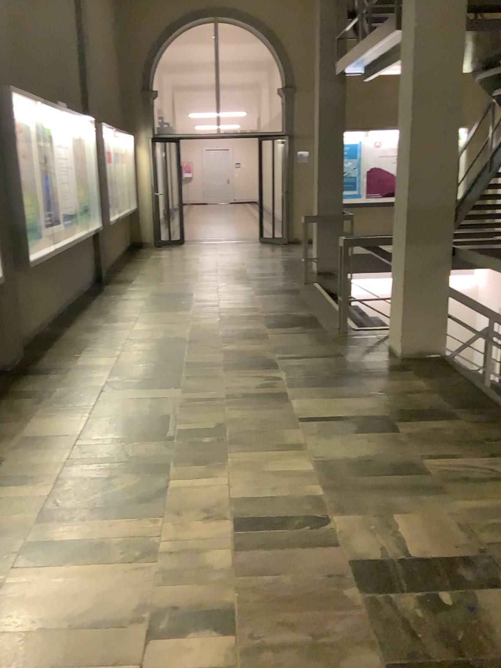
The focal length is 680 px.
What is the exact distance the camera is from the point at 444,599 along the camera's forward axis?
243 centimetres

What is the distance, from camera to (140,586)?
2533 mm

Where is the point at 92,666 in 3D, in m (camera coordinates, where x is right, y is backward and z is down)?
(-0.49, -2.10, 1.04)

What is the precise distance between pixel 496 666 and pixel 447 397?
8.54 ft

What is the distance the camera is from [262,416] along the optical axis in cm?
427

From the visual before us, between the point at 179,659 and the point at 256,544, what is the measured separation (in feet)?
2.45

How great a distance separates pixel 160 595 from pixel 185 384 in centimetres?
246

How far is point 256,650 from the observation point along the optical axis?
7.11 feet

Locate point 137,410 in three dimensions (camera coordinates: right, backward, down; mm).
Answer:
(-734, -4392, 498)

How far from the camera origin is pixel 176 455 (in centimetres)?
372

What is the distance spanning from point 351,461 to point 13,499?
1729 mm

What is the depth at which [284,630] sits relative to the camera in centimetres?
226

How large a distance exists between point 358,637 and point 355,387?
2.65 m

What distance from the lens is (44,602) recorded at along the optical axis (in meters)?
2.43

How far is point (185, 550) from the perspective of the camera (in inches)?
109

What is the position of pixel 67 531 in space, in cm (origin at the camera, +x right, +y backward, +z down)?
(-80, -292, 86)

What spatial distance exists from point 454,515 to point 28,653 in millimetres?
1853

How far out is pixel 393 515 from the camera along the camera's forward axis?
119 inches
